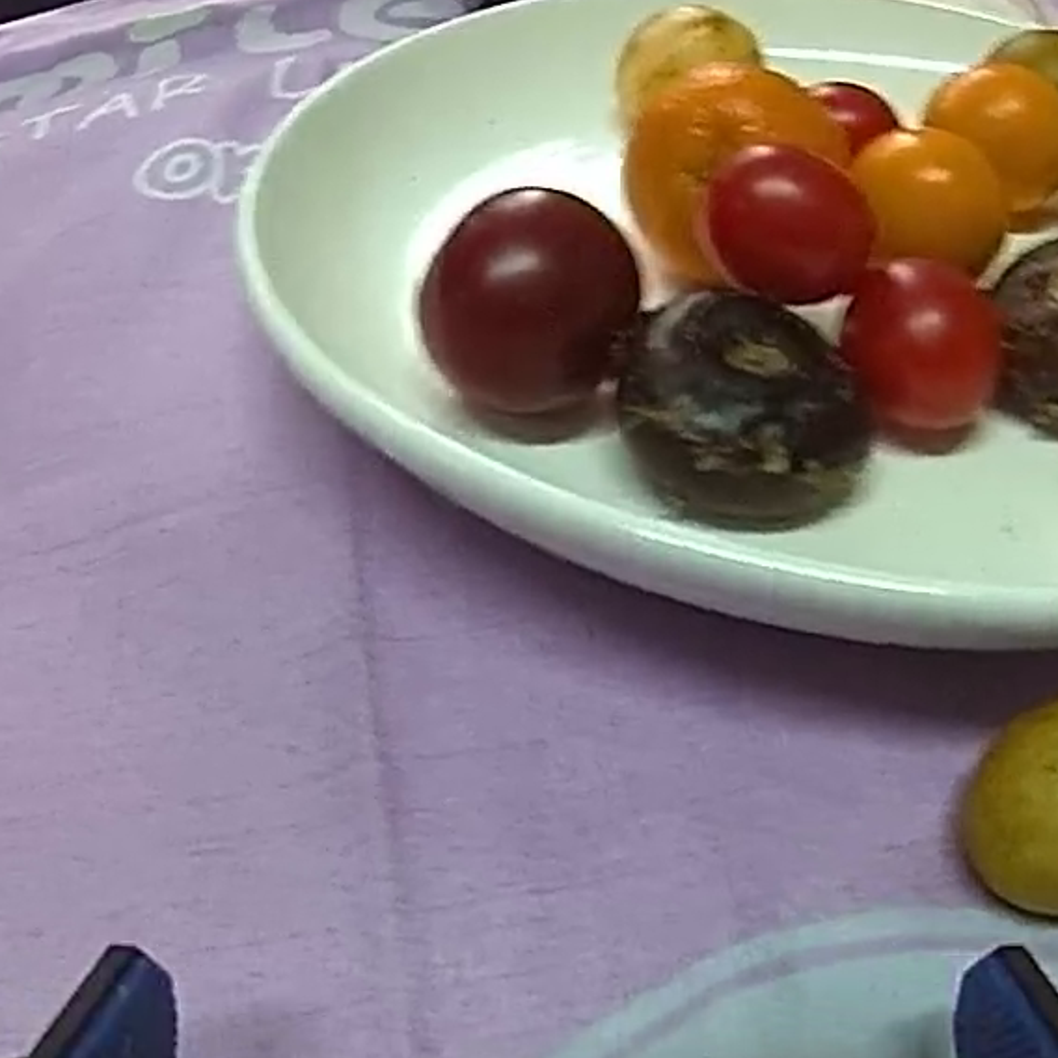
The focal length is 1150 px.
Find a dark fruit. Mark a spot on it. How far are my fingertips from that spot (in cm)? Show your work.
Where the fingertips would meet: pixel (556, 945), depth ≈ 13.1 cm
Dark fruit: pixel (742, 410), depth ≈ 16.7 cm
Forward = object depth − fingertip depth = 16.7 − 13.1 = 3.6 cm
Right of the fingertips ≈ 2.8 cm
Down from the fingertips ≈ -7.0 cm
Straight-line distance = √(forward² + right² + down²) = √(3.6² + 2.8² + (-7.0)²) = 8.4 cm
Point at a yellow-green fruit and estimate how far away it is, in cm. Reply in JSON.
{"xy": [1051, 822], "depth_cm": 13.2}
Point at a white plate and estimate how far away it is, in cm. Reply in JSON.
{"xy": [1010, 537], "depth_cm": 17.8}
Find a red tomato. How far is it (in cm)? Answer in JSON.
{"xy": [783, 217], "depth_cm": 17.8}
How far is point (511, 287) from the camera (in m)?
0.174
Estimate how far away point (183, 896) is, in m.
0.148
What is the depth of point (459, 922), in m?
0.145
